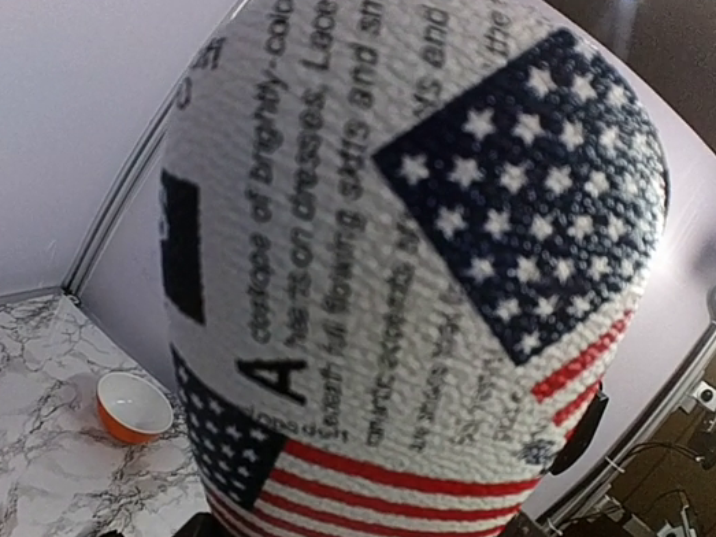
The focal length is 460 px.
Comparing the case at (x=414, y=300) and the spot at pixel (x=67, y=55), the smaller distance from the camera belongs to the case at (x=414, y=300).
From where the picture was taken, the spot at pixel (x=303, y=419) is about 7 cm away.
The estimated depth of the spot at pixel (x=626, y=222) from the camera is 6 cm.
When the spot at pixel (x=149, y=488) and the spot at pixel (x=493, y=369) are compared by camera distance, the farther is the spot at pixel (x=149, y=488).
From the case at (x=414, y=300) to the spot at pixel (x=583, y=341) it is 3 cm.
Going straight from the spot at pixel (x=626, y=222) to the spot at pixel (x=67, y=55) covers 65 cm.
The distance between the lens and the spot at pixel (x=583, y=341) is 6 cm.
The spot at pixel (x=75, y=28) lies at roughly 46 cm from the camera.
